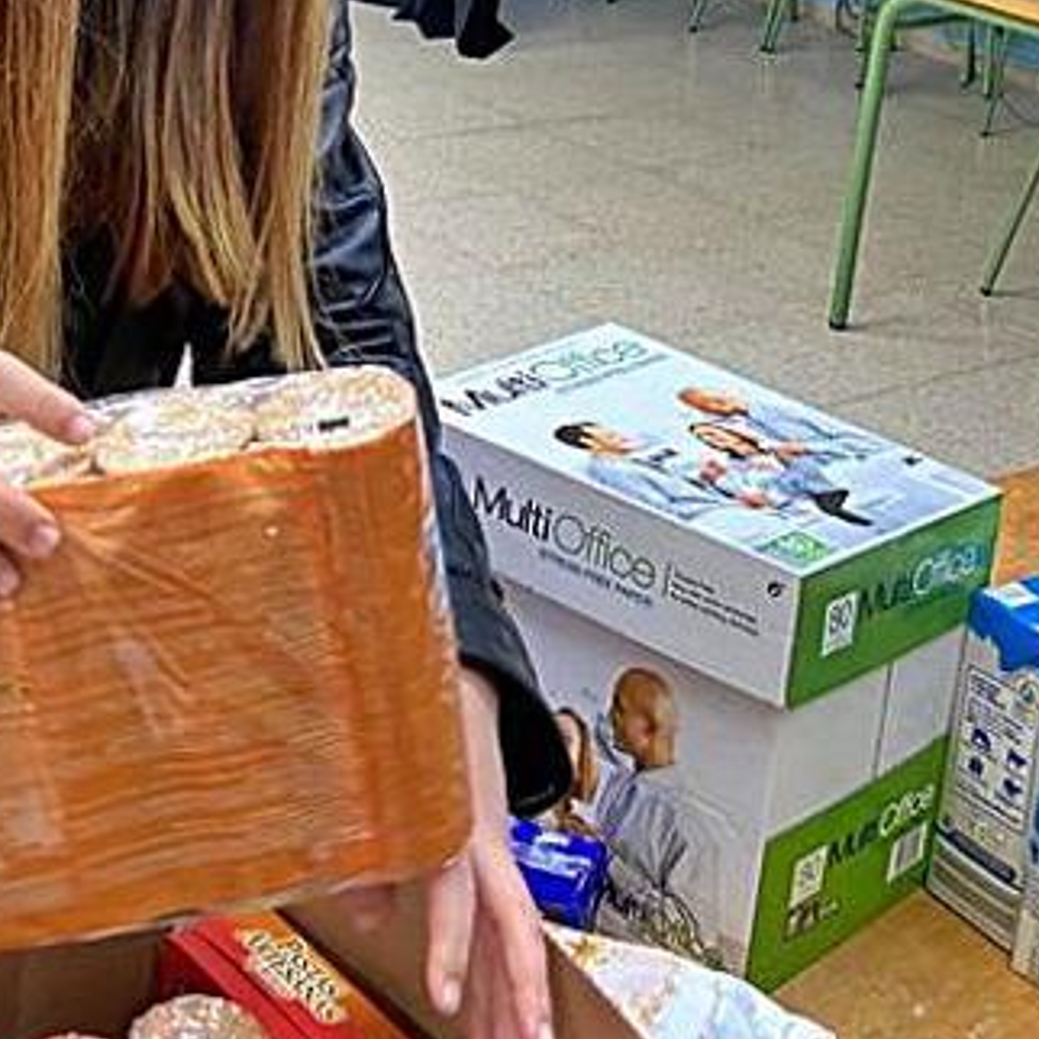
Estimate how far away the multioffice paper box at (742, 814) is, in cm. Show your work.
Opposite edges: (523, 631), (964, 634)
Physical size ~ 22.6 cm
Size in the image = sqrt((964 - 523)**2 + (634 - 631)**2) = 441 px
Focal length ~ 2440 px
Depth = focal length * physical size / size in the image = 2440 * 22.6 / 441 = 125.0 cm
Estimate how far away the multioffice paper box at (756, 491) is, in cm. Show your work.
Opposite edges: (438, 396), (964, 622)
Physical size ~ 29.7 cm
Size in the image = sqrt((964 - 438)**2 + (622 - 396)**2) = 572 px
Depth = focal length * physical size / size in the image = 2440 * 29.7 / 572 = 126.7 cm
